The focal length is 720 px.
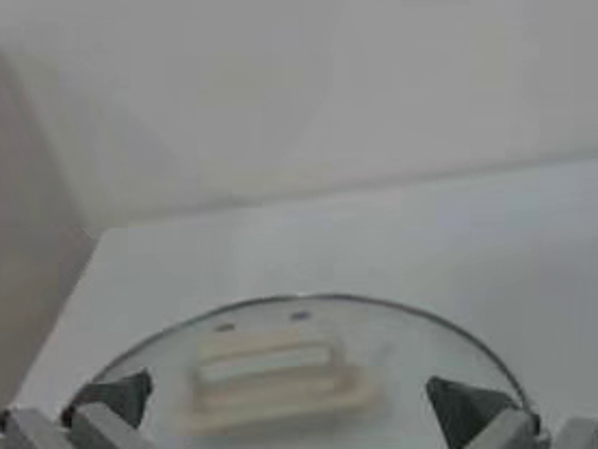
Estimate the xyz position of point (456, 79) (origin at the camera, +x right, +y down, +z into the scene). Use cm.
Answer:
(14.3, -13.3, 65.9)

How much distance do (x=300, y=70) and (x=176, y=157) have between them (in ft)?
0.481

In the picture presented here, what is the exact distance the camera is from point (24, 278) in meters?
0.749

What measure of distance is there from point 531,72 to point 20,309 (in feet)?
1.887

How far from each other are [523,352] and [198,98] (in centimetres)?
37.5

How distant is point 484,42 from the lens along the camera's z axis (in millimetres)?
645

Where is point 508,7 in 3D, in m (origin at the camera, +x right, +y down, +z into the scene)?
(0.183, -0.191, 0.632)

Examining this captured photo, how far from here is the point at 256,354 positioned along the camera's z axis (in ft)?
1.262

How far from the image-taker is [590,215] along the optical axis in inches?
23.04

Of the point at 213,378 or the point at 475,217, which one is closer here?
the point at 213,378

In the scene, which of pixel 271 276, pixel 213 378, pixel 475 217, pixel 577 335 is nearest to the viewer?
pixel 213 378

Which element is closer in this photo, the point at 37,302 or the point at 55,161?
the point at 55,161

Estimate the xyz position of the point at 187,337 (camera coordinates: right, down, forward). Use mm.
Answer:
(-79, 79, 502)

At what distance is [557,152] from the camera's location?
689mm

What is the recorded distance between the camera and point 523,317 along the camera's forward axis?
1.580 feet

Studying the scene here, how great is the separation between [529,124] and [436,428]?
1.224ft

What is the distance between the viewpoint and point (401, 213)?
0.639m

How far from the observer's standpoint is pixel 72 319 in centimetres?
55.8

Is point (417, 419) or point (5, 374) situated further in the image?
point (5, 374)

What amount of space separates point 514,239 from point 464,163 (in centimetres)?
14.0

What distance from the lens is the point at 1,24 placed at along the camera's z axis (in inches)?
25.03

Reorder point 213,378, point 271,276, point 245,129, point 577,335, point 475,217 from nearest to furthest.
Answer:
point 213,378, point 577,335, point 271,276, point 475,217, point 245,129

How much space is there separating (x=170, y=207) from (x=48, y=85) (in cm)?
16.4
